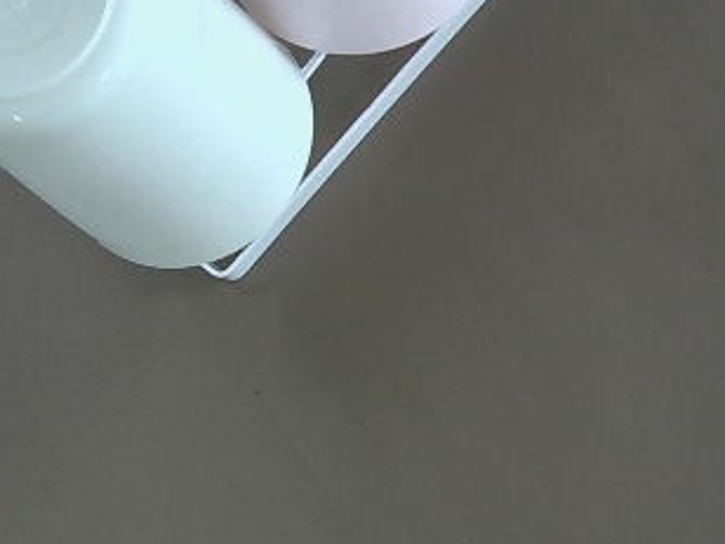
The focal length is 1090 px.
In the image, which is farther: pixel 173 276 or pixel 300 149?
pixel 173 276

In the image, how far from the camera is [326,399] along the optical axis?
0.38 m

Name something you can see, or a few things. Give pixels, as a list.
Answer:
- cup rack [450, 24]

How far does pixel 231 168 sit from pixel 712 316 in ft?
0.58

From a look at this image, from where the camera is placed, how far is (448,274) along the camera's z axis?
1.226 feet

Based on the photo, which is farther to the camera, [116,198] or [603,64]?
[603,64]

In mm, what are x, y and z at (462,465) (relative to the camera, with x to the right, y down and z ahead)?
(34, 65, 366)

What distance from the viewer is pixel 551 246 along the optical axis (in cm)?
36.8

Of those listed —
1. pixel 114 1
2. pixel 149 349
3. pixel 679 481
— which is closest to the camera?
pixel 114 1

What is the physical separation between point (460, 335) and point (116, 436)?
12.4 cm

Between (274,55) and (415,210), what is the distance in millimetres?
107

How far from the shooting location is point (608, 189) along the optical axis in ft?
1.20

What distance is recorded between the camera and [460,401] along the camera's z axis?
36.8cm

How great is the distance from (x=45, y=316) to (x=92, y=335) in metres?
0.02

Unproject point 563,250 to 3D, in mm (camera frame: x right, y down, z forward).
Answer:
(68, -7, 367)

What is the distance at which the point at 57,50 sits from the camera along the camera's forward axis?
9.04 inches

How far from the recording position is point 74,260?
1.304ft

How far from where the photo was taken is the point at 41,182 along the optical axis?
0.835ft
